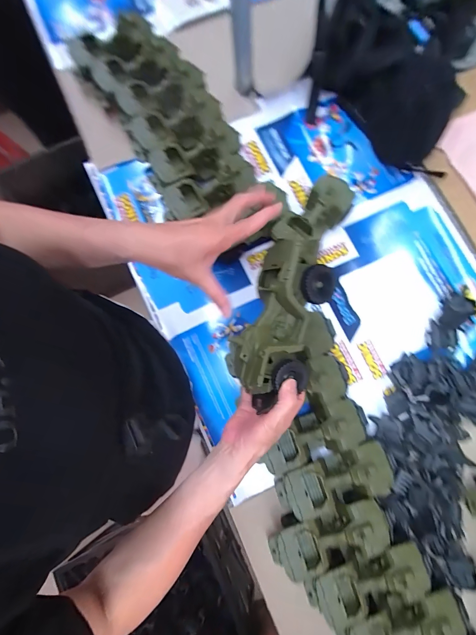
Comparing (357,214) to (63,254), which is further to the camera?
(357,214)

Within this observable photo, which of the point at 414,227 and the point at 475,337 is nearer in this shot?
the point at 475,337

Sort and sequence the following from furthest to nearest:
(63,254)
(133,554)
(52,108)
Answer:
(52,108) > (63,254) > (133,554)

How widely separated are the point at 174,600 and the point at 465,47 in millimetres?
1607

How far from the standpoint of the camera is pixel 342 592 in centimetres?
40.8

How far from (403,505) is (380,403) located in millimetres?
175

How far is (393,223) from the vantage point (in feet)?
2.075

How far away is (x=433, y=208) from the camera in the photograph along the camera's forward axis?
2.089 feet

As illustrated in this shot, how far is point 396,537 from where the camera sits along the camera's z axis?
0.436 meters

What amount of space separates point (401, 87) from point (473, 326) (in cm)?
47.1

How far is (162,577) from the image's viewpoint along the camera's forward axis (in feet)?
0.941

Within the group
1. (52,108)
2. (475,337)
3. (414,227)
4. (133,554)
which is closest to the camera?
(133,554)

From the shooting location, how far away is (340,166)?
674 mm

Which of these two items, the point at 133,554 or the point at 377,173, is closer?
the point at 133,554

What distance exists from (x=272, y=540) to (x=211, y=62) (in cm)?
95.1

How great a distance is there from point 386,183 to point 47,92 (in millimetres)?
1018

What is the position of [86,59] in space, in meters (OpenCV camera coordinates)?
(-0.282, -0.483, 0.687)

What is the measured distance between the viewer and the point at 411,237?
0.622 metres

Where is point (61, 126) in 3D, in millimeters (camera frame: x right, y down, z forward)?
(-564, -605, 1146)

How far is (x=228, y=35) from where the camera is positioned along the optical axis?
692 millimetres

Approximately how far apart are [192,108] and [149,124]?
8.8cm

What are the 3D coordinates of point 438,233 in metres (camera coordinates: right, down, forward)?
(0.415, -0.165, 0.622)

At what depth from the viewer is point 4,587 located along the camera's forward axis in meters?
0.168
